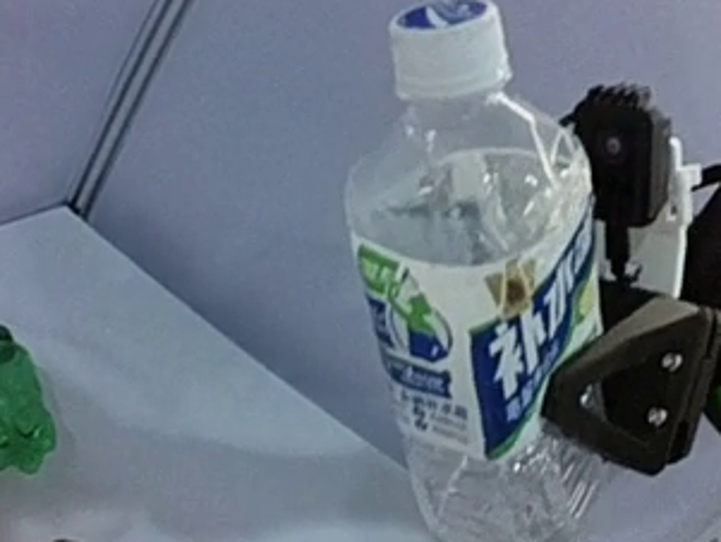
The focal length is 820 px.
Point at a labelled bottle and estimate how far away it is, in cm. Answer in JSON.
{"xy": [473, 202], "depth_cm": 21.1}
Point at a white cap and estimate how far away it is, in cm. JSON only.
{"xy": [446, 46], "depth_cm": 20.4}
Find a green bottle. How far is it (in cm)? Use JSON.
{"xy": [15, 430], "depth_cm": 52.6}
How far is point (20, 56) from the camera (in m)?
0.703
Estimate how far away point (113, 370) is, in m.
0.730
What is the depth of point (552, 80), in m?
0.822
